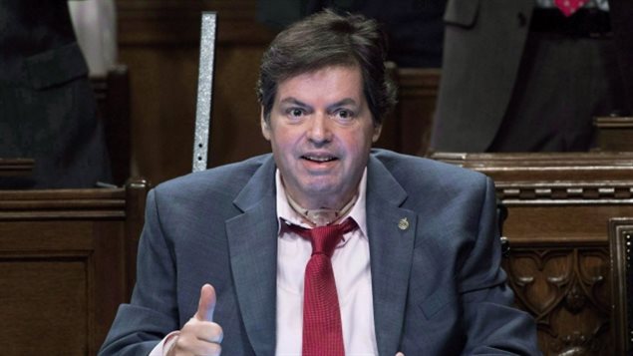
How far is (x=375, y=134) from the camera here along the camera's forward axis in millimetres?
5703

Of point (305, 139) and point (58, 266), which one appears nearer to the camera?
point (305, 139)

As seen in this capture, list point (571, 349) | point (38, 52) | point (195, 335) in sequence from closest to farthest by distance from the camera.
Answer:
point (195, 335) < point (571, 349) < point (38, 52)

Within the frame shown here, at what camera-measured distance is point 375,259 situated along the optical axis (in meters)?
5.53

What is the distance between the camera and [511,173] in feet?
23.5

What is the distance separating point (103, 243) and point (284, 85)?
1832 mm

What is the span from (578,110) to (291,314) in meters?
3.92

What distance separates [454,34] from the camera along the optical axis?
366 inches

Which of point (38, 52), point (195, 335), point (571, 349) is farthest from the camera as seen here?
point (38, 52)

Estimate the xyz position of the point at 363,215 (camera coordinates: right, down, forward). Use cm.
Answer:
(10, 8, 569)

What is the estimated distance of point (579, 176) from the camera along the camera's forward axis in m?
7.15

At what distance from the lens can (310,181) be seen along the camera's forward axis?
18.0 feet

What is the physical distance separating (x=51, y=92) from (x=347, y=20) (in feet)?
11.2

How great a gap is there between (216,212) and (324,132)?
408 millimetres

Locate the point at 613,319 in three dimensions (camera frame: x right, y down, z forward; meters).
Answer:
(0.71, 0.34, 6.57)

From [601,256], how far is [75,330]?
1.39 metres

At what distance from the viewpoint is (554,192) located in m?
7.15

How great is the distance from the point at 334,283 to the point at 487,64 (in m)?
3.80

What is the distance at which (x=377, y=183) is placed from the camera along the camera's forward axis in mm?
5770

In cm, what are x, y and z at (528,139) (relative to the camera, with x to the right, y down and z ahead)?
(72, -13, 927)

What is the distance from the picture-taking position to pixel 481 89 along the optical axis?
365 inches

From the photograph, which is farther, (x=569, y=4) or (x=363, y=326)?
(x=569, y=4)

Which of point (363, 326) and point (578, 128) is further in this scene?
point (578, 128)
